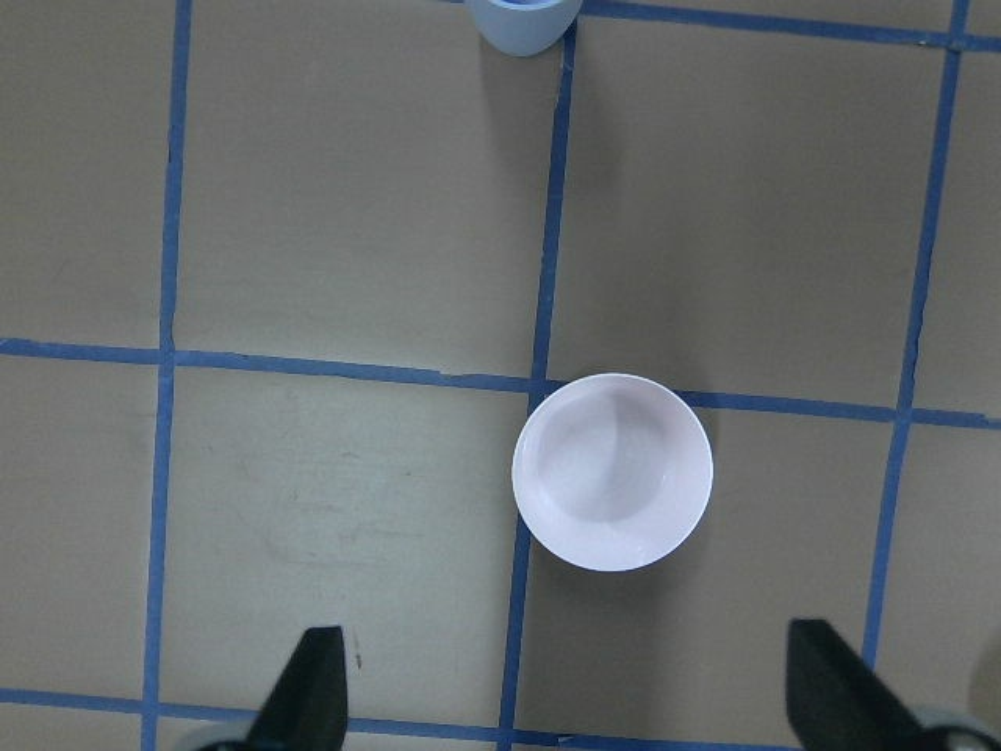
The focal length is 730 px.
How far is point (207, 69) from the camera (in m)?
0.453
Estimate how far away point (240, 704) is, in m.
0.486
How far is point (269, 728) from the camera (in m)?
0.111
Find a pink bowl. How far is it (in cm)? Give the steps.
Location: (612, 470)
Edges: (512, 472), (713, 472)
Span in the image = 713 - 512 = 201 px
Actual span ≈ 12.1 cm
Depth = focal length × actual span / span in the image = 730 × 12.1 / 201 = 43.9 cm
